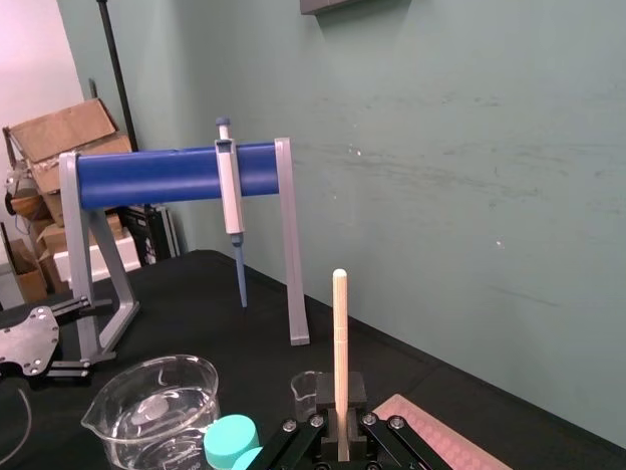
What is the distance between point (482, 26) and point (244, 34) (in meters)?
0.652

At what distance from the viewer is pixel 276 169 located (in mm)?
528

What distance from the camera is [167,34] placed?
1.357 m

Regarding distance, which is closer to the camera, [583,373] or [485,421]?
[485,421]

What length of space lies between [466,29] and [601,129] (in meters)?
0.253

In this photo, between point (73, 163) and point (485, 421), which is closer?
point (485, 421)

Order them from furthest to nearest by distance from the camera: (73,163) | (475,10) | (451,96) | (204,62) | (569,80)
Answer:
1. (204,62)
2. (451,96)
3. (475,10)
4. (569,80)
5. (73,163)

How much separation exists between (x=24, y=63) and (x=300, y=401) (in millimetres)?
2586

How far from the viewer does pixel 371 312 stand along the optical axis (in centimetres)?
98.7

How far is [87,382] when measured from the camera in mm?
374

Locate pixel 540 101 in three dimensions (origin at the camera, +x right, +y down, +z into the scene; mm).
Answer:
(336, -196, 579)

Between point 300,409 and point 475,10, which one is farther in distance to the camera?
point 475,10

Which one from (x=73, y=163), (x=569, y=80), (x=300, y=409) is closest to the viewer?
(x=300, y=409)

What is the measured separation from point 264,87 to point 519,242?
2.401ft

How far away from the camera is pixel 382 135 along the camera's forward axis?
80.4 cm

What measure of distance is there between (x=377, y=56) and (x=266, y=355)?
23.05 inches

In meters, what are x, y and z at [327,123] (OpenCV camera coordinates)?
(0.034, -0.257, 0.911)

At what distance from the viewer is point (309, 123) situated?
0.955 m

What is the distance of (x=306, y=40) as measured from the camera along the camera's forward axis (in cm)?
88.8

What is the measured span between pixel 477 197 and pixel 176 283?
1.901 ft

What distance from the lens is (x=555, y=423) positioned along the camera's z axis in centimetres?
39.1

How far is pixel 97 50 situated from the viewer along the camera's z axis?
6.377 ft

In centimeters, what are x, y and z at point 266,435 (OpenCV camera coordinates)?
(-4.8, 20.8, 40.5)
